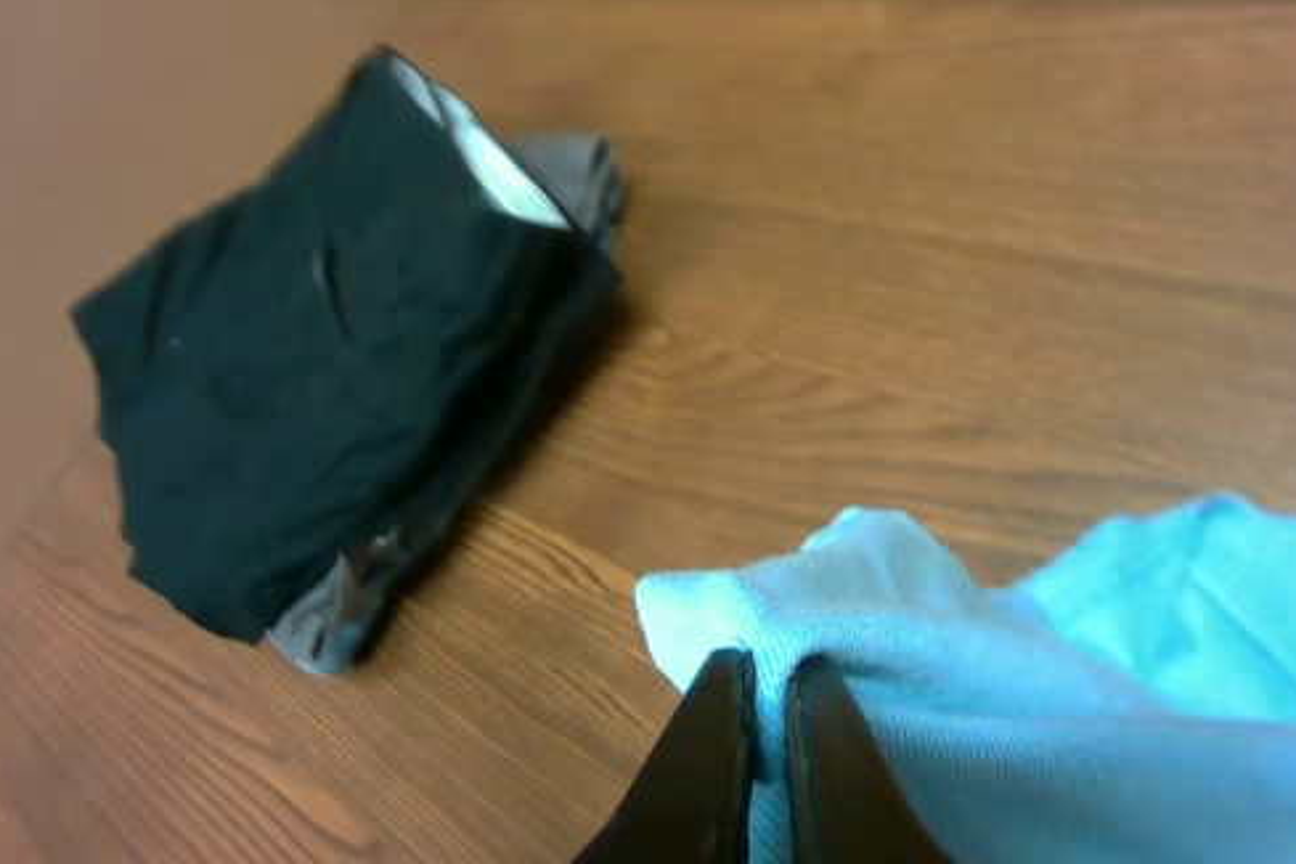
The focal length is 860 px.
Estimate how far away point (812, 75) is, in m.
0.527
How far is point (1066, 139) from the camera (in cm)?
43.0
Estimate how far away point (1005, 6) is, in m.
0.488
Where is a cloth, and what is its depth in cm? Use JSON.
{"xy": [335, 337], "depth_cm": 41.9}
